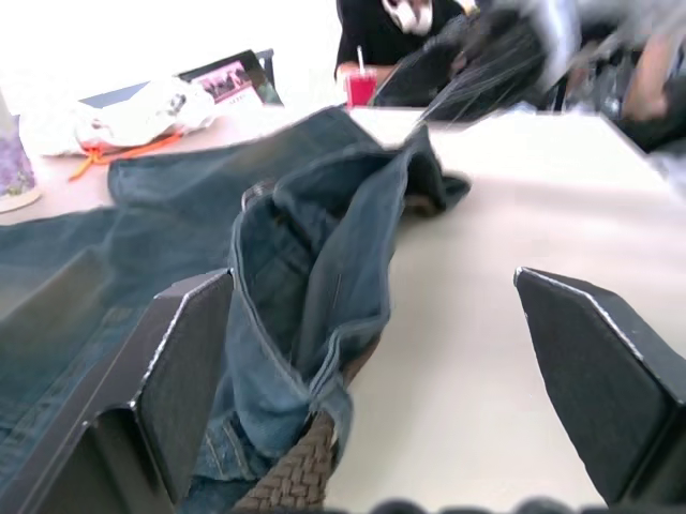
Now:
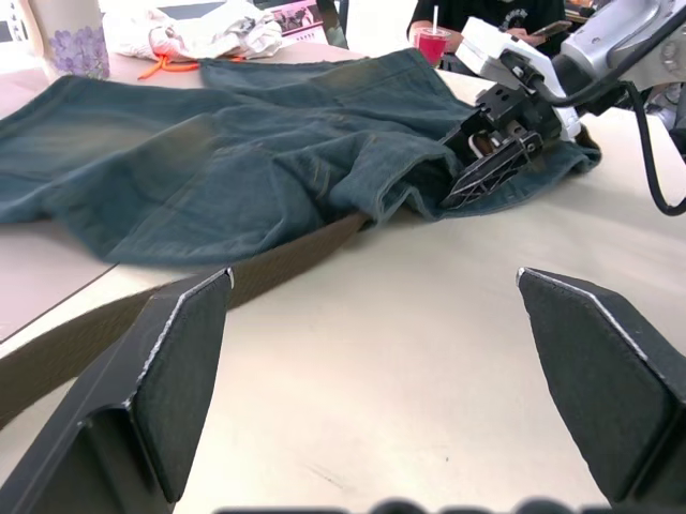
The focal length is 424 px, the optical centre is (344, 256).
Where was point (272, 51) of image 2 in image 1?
[208, 122]
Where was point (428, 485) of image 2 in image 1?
out of view
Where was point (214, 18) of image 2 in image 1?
[142, 101]
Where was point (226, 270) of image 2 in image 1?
on the gripper
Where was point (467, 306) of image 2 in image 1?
[499, 378]
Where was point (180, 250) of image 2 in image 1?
hidden
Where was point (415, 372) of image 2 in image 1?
[470, 486]
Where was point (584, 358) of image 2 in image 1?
on the gripper
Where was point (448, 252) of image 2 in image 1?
[456, 313]
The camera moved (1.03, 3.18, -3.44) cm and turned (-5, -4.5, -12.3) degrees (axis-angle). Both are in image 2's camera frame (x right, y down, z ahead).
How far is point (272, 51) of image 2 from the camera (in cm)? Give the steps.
Match in image 1: (208, 122)
Lens distortion: small
With the camera's turn undone = (208, 122) rotated by (5, 4.5, 12.3) degrees = (275, 60)
Shift in y = 60 - 51 = 9 px, too small to triangulate
Estimated depth ≈ 68.4 cm
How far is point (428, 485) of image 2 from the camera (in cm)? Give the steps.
Match in image 1: out of view, so can't triangulate
Estimated depth ≈ 16.7 cm
